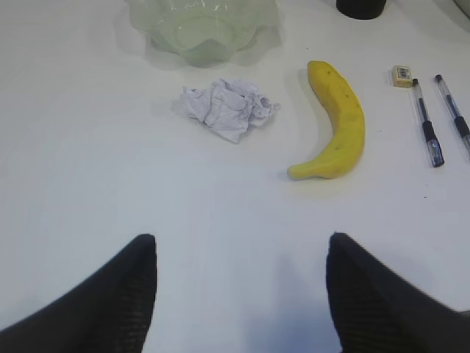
Q: If the arm reached for the image centre instead of the banana, which way would it be off from the banana, right or left?
Options: left | right
A: left
Q: To push the banana off the nearer of the photo's left and right edges, which side of it do I poke, left or right?
Options: left | right
A: left
